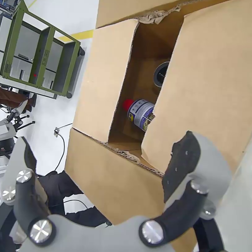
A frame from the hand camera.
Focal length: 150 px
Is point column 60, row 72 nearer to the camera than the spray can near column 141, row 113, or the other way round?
The spray can near column 141, row 113

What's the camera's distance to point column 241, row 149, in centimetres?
15.7 centimetres

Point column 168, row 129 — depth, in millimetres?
214 millimetres

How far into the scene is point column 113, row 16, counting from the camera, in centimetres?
27.6 centimetres

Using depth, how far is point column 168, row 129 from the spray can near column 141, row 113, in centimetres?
13.6 centimetres

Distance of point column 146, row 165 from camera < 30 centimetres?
Yes

